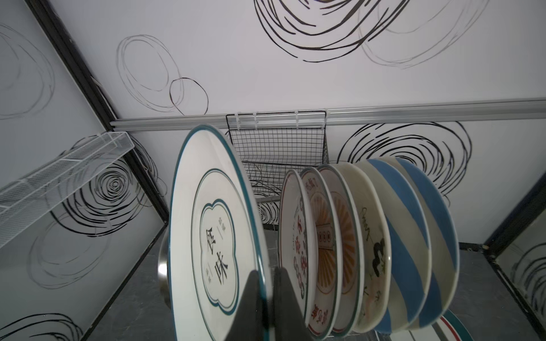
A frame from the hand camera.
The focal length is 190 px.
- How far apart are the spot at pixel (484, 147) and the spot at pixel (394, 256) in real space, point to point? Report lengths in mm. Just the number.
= 483
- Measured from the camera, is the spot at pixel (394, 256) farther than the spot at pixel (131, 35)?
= no
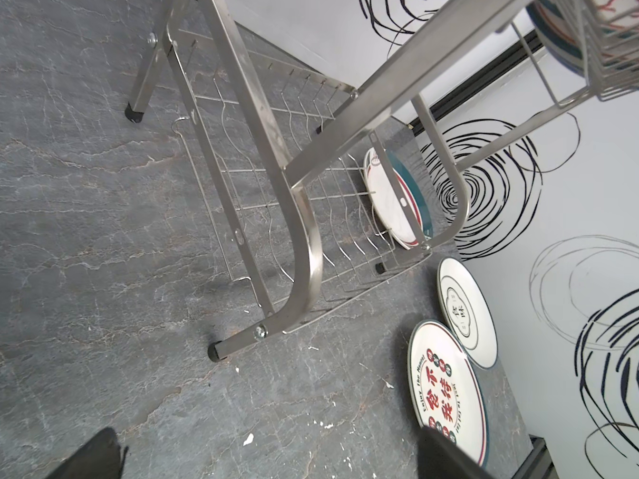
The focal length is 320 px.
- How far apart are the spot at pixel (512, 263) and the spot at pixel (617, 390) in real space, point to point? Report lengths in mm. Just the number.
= 266
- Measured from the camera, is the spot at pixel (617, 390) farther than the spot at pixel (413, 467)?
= yes
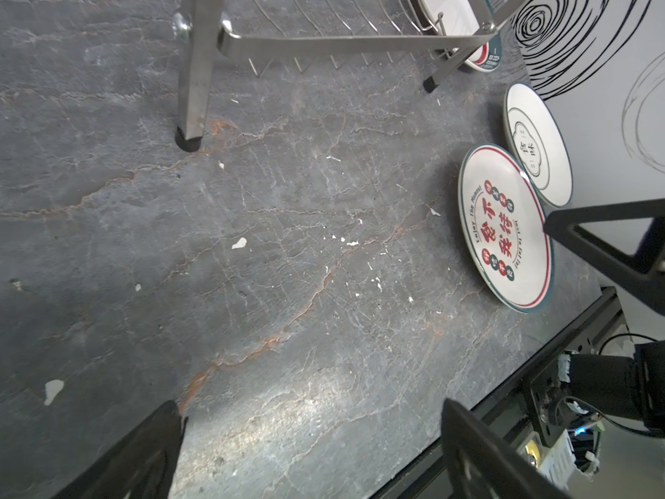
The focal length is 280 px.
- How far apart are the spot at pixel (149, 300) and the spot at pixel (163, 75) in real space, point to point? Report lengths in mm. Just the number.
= 142
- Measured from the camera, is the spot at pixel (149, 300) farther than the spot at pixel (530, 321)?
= no
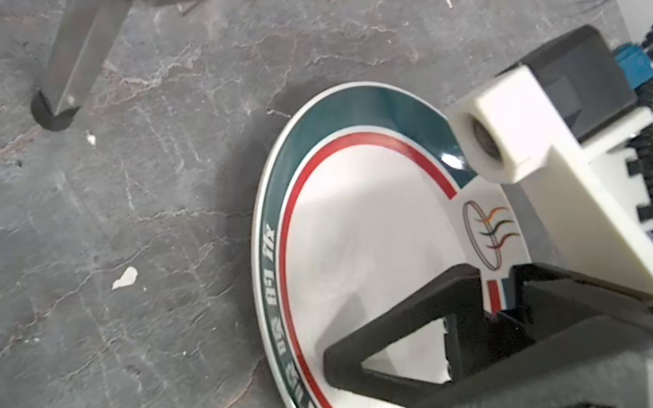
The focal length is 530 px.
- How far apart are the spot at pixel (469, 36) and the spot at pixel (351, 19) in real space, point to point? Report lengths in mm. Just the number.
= 126
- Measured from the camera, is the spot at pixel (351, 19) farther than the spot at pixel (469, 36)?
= no
